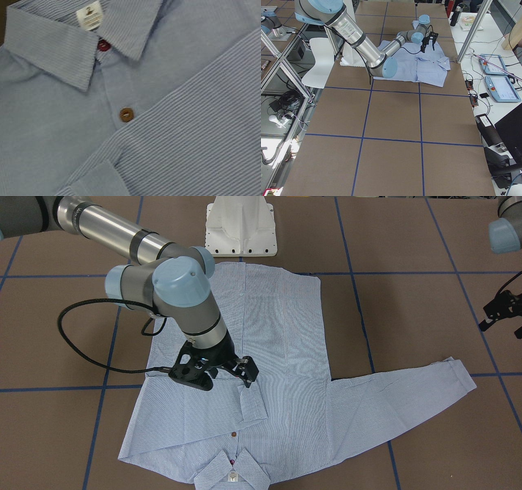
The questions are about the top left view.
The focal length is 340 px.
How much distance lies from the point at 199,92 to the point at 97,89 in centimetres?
9.4

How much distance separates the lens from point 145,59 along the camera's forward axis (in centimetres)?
31.2

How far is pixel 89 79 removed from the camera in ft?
1.047

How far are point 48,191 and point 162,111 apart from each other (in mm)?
131

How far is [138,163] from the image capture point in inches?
11.67

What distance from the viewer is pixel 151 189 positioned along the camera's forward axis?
29.0 cm

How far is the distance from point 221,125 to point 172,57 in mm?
73

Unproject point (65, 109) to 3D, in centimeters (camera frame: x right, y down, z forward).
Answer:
(-6.3, 1.1, 32.5)

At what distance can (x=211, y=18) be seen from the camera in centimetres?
30.3

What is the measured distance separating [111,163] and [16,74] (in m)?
0.138

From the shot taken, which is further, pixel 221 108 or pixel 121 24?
pixel 121 24

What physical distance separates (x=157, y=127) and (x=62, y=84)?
4.12 inches

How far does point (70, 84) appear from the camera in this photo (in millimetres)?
328

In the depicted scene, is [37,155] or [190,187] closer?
[190,187]

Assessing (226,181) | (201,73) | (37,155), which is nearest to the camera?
(226,181)

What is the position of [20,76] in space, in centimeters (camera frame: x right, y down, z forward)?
(-11.3, -2.2, 34.4)

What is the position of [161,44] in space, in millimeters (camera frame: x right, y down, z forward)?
(28, -48, 310)

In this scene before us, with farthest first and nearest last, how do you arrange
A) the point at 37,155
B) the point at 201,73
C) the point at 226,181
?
the point at 37,155 → the point at 201,73 → the point at 226,181

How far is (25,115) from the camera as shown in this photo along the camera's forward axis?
335mm

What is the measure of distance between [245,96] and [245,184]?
0.071m

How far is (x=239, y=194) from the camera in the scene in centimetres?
27.2

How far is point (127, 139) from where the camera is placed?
0.302m
